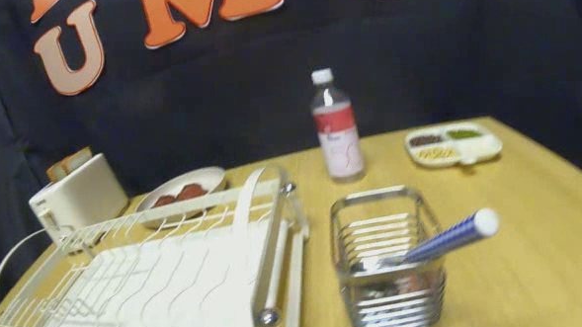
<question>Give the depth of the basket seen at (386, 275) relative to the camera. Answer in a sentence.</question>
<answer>That's 0.165 meters.</answer>
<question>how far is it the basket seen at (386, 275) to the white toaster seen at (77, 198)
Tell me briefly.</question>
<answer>Best guess: 0.622 meters.</answer>
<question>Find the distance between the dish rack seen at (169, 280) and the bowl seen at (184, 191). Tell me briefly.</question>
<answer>About 0.296 meters apart.</answer>
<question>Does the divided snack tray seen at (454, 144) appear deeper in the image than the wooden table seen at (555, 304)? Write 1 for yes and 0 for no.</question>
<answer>1</answer>
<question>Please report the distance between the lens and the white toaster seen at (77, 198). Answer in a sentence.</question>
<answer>I'd say 0.553 meters.</answer>
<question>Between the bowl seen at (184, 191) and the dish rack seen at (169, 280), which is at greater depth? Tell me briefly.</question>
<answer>Probably the bowl.</answer>
